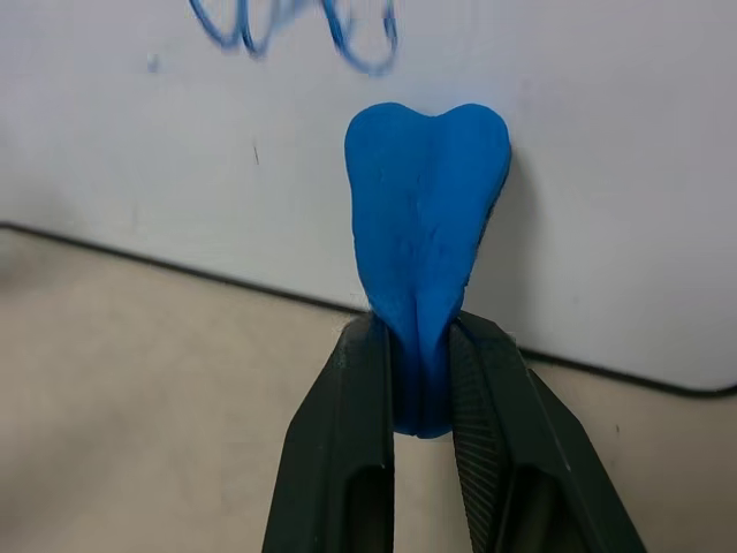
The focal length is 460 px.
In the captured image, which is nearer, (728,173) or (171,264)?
(728,173)

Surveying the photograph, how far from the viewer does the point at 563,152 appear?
0.327ft

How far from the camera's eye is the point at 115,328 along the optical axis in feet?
0.512

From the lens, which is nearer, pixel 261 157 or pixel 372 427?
pixel 372 427

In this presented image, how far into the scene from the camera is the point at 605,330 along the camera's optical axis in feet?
0.414

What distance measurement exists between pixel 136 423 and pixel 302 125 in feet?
0.332

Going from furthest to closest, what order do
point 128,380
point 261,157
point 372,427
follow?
point 128,380 > point 261,157 > point 372,427

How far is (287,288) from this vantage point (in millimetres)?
155

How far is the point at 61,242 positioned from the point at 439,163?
0.153 meters

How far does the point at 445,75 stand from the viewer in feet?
0.323

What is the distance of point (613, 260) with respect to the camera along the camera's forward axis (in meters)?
0.111

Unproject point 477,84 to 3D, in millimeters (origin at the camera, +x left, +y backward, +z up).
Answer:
(-25, -98, 41)

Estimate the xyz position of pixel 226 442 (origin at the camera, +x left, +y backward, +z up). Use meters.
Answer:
(0.040, -0.133, -0.049)

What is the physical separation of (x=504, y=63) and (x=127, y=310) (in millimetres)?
142

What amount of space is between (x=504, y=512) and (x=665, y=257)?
0.078 meters

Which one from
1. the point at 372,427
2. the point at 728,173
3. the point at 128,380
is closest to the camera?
the point at 372,427

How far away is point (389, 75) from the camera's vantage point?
0.102m

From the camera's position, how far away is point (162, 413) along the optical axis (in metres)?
0.139

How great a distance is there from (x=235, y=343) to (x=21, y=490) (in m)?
0.069

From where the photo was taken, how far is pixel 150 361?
149mm

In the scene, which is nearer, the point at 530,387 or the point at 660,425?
the point at 530,387

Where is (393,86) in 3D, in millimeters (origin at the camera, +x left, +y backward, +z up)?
(-7, -103, 43)

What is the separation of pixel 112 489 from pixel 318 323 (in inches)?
2.99
